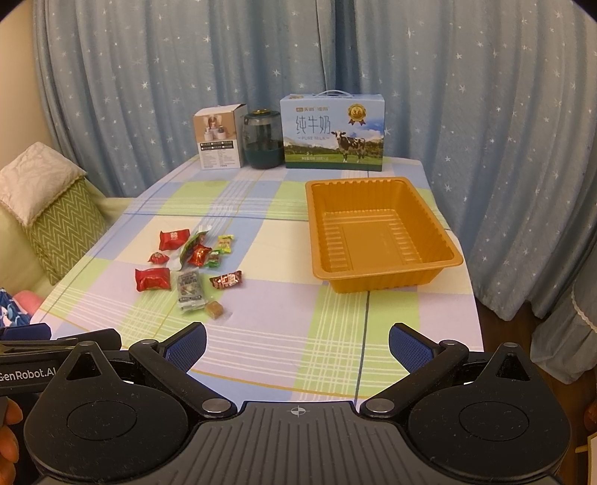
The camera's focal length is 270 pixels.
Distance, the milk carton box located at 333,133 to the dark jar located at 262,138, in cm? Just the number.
20.5
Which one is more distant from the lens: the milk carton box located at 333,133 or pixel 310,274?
milk carton box located at 333,133
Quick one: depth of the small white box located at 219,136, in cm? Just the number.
75.8
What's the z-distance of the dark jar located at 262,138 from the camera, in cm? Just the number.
74.9
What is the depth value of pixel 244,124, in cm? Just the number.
72.4
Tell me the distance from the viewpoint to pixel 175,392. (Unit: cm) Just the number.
6.0
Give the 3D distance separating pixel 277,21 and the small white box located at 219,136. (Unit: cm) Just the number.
48.0
